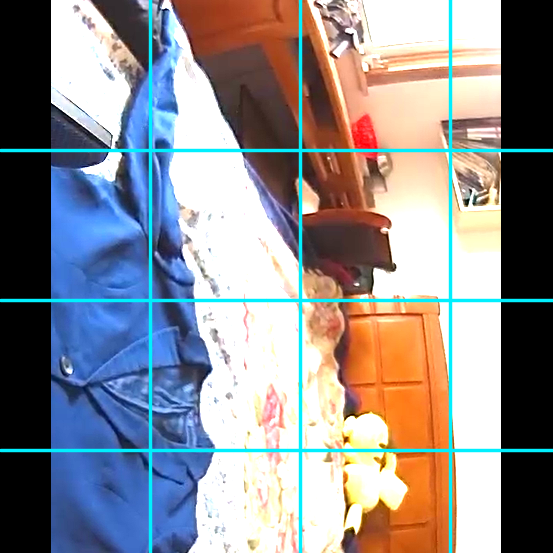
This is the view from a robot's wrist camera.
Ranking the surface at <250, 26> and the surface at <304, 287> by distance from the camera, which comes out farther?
The surface at <304, 287>
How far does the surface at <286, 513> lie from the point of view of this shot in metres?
~1.19 m
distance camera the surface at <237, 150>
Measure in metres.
~1.19 m
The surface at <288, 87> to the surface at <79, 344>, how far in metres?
~1.38 m
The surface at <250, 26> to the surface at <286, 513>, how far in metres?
~1.44 m
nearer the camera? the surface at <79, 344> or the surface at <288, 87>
The surface at <79, 344>
